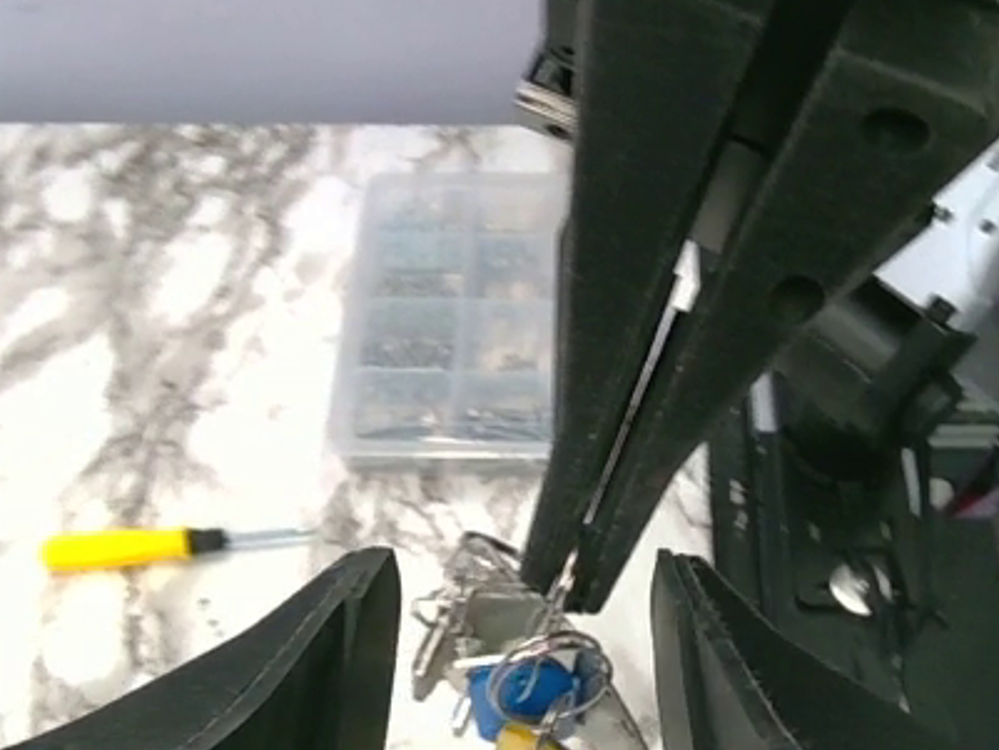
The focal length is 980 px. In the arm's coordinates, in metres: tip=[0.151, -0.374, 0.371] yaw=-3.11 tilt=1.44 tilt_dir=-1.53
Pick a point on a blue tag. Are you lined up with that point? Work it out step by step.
Blue tag: pixel (529, 688)
Where the gripper would land if lowered straight down: (537, 678)
Offset right in the image ≈ -0.001 m
Offset up in the image ≈ -0.001 m
Image right, in the arm's axes = (cos(yaw), sin(yaw)) = (cos(-3.11), sin(-3.11)) = (-1.000, -0.032)
Image up, in the arm's axes = (-sin(yaw), cos(yaw)) = (0.032, -1.000)
Move = offset right * image right + offset up * image up = -0.001 * (-1.000, -0.032) + (-0.001) * (0.032, -1.000) = (0.001, 0.001) m
Goal = tip + move = (0.151, -0.374) + (0.001, 0.001) = (0.152, -0.373) m
Distance to move = sqrt(0.001^2 + 0.001^2) = 0.001 m
Lined up (within 0.02 m)? 0.001 < 0.02, so yes
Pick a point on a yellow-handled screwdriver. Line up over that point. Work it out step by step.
Yellow-handled screwdriver: pixel (125, 546)
Where the gripper would land if lowered straight down: (537, 678)
Offset right in the image ≈ -0.237 m
Offset up in the image ≈ 0.175 m
Image right, in the arm's axes = (cos(yaw), sin(yaw)) = (cos(-3.11), sin(-3.11)) = (-1.000, -0.032)
Image up, in the arm's axes = (-sin(yaw), cos(yaw)) = (0.032, -1.000)
Move = offset right * image right + offset up * image up = -0.237 * (-1.000, -0.032) + 0.175 * (0.032, -1.000) = (0.243, -0.167) m
Goal = tip + move = (0.151, -0.374) + (0.243, -0.167) = (0.394, -0.541) m
Distance to move = sqrt(0.243^2 + (-0.167)^2) = 0.295 m
Lined up to begin with (within 0.02 m)? 0.295 >= 0.02, so no
